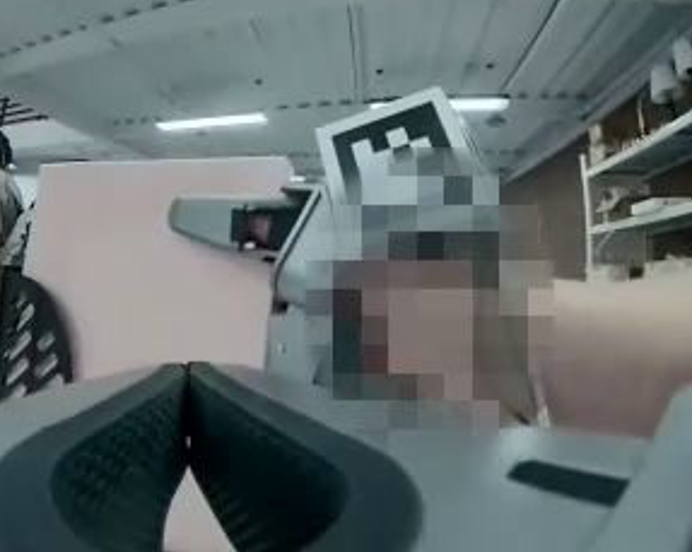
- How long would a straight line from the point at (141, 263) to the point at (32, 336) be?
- 0.4 ft
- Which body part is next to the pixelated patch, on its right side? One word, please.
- Arm
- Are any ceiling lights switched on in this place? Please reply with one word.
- Yes
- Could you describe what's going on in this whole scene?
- Dark, textured gripper fingers sit in the foreground, with a second gripper-like device carrying a black-and-white square marker just beyond them and a bare arm reaching in from the right. A large pale pink panel or surface fills much of the left side, and part of the middle is pixelated. Behind it all is an indoor space with a pale ceiling, bright strip lights and white shelves holding assorted items.
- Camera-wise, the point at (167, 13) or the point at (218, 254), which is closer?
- The point at (218, 254)
